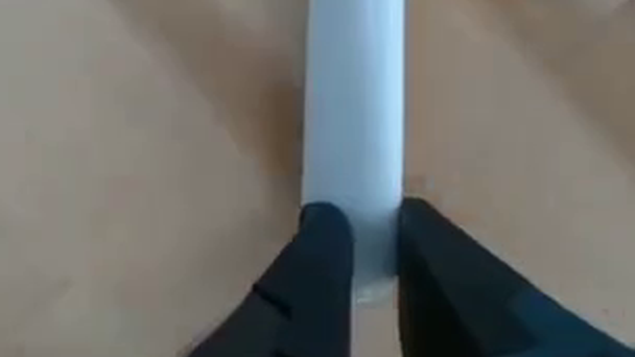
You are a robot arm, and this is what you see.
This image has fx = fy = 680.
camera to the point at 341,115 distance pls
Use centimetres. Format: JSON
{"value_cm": 9.6}
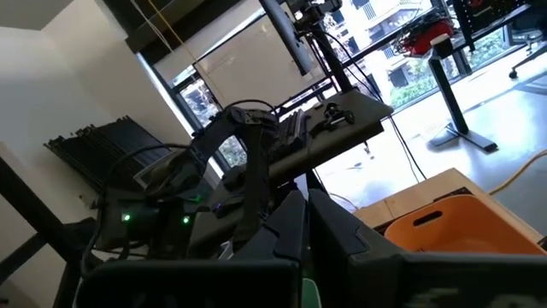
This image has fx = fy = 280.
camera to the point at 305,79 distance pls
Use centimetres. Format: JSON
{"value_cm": 299.0}
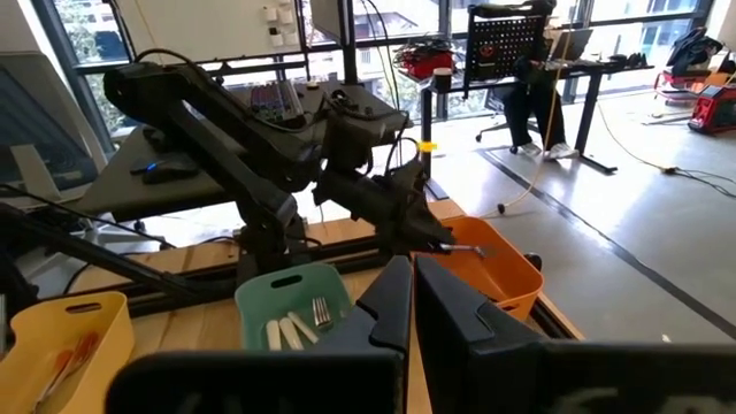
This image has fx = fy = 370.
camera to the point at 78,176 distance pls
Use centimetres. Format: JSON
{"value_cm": 173.7}
